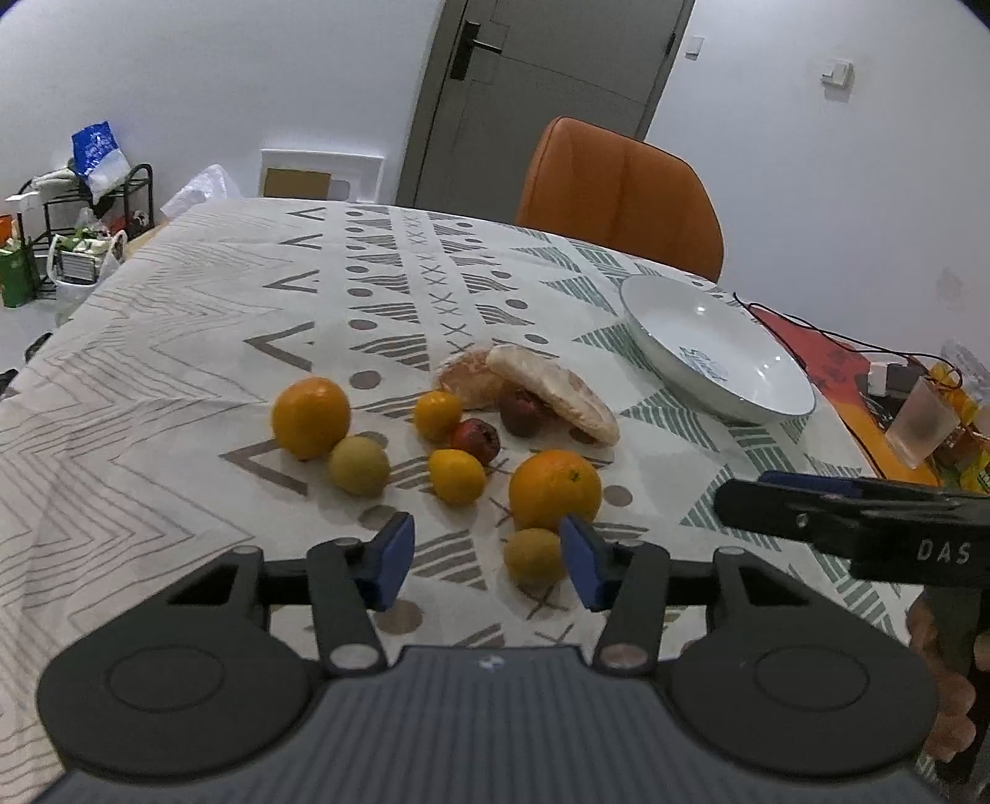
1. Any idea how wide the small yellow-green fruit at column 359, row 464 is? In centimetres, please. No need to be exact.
3
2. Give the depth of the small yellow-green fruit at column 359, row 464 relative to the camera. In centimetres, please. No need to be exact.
19
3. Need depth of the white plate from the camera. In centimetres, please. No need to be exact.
41
